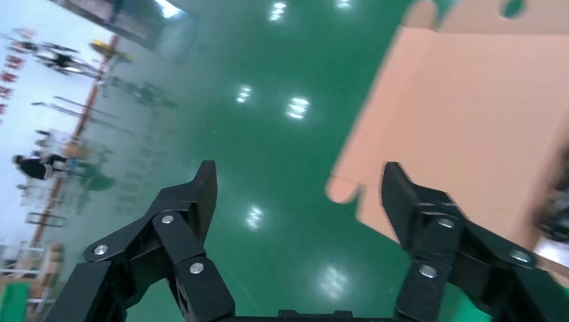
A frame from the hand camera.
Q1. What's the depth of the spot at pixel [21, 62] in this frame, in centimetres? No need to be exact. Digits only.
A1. 404

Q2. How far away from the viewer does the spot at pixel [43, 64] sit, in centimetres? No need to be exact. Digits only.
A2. 415

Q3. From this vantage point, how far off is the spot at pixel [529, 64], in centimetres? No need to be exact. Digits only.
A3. 36

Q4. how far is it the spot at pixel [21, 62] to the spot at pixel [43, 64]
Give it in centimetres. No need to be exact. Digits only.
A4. 23

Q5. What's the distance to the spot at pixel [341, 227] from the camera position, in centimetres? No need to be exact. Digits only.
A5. 49

